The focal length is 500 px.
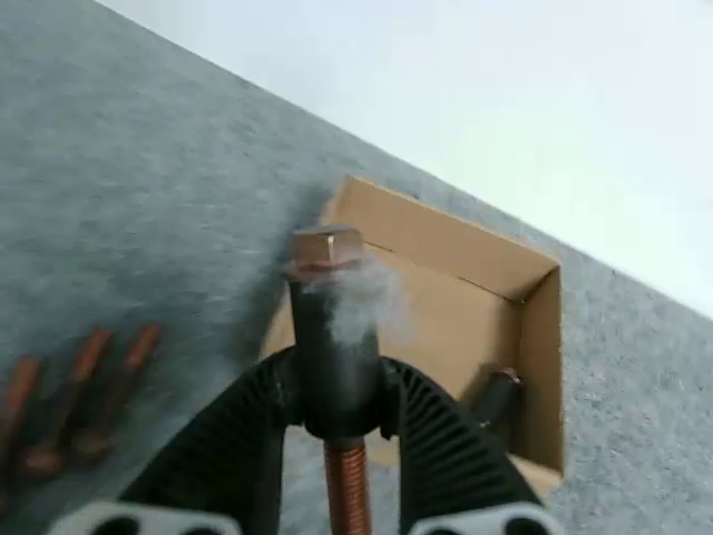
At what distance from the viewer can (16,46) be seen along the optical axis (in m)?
0.387

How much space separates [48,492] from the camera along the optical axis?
21.8cm

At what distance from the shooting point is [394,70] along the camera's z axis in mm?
395

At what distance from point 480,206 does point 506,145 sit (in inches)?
2.29

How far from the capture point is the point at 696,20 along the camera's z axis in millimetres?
310

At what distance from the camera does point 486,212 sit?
0.436 meters

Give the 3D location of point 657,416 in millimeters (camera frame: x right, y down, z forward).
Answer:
(200, 102, 349)

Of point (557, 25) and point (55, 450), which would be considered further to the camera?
point (557, 25)

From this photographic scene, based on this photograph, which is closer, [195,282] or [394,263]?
[195,282]

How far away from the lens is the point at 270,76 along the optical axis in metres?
0.436

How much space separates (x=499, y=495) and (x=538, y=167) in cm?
36.3

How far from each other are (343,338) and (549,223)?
0.367 m

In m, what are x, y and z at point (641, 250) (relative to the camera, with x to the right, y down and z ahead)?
(0.228, -0.015, 0.422)

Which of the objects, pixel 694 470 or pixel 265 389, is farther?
pixel 694 470

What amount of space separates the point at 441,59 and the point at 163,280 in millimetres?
253

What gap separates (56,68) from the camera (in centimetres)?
38.3

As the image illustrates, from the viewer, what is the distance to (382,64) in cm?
39.5
